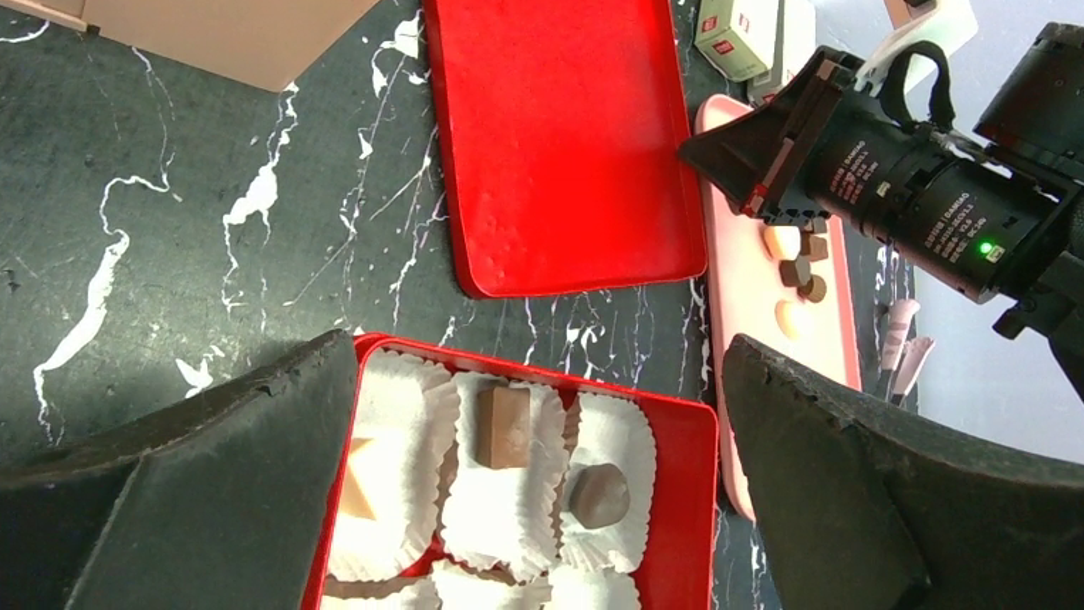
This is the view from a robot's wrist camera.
Measured end to end, the dark brown chocolate @ 502,432 is approximately four centimetres.
Going straight from the dark brown chocolate @ 502,432 to the red box @ 672,578 covers twelve centimetres.
The dark brown chocolate @ 502,432 has a depth from the camera of twenty-eight centimetres.
